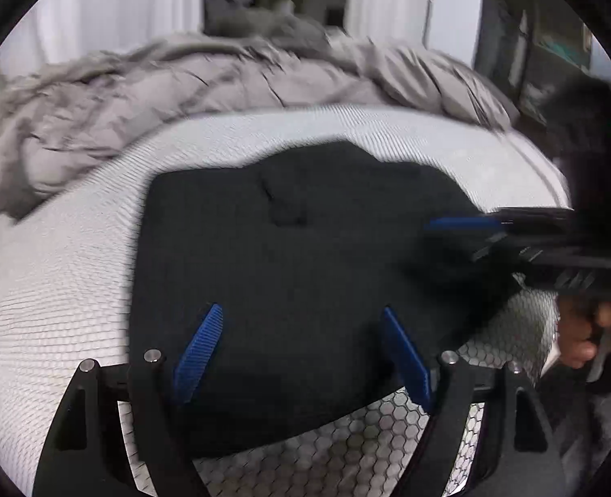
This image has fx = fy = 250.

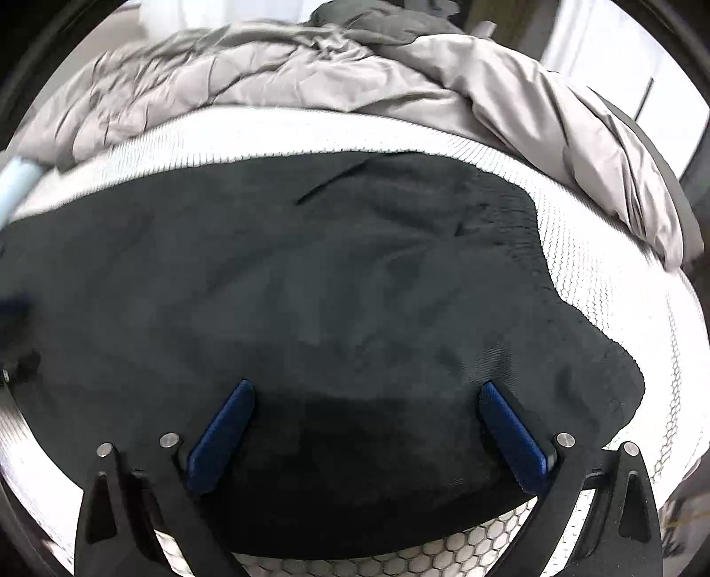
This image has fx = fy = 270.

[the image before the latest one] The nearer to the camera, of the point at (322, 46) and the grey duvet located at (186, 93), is the grey duvet located at (186, 93).
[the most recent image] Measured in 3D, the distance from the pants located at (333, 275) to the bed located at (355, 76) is 15.8 in.
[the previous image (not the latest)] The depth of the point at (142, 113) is 17.4 in.
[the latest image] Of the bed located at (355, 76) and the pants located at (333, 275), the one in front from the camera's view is the pants.
